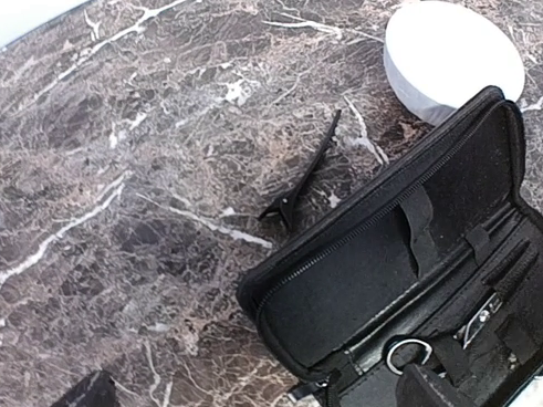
Q1. Which is closer to the camera if you compare point (357,372) and point (22,251)?
A1. Point (357,372)

Q2. Give the depth of point (484,262) relative to the camera.
A2. Approximately 0.248 meters

Q3. In this image, is point (176,300) over 0.4 meters away from the camera? Yes or no?
A3. No

Q4. Let me know the depth of point (488,207).
A4. Approximately 0.256 meters

